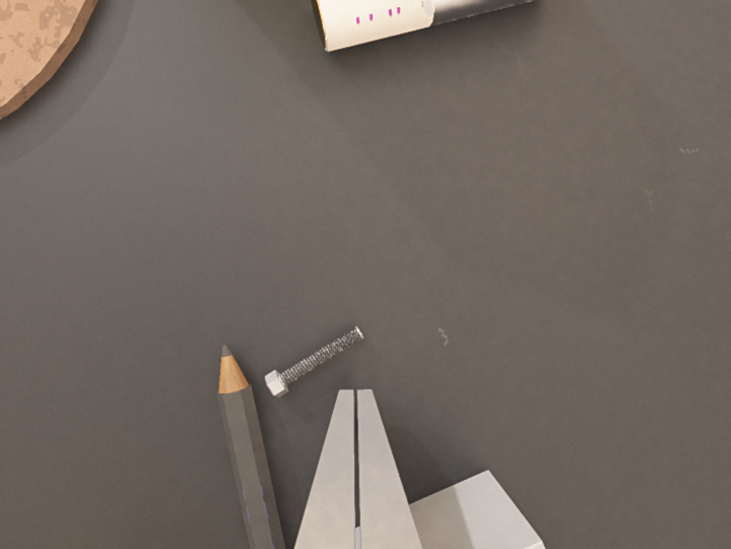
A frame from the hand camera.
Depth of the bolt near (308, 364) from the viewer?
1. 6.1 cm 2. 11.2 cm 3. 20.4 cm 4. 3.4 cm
2
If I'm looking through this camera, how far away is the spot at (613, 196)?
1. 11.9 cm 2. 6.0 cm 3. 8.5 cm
1
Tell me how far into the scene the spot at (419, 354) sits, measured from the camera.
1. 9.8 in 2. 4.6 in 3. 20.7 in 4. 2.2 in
2
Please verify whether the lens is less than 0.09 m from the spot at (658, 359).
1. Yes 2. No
2
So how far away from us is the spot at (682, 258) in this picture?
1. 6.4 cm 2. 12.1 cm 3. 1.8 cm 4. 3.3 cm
2
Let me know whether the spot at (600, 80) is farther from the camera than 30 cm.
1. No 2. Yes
1
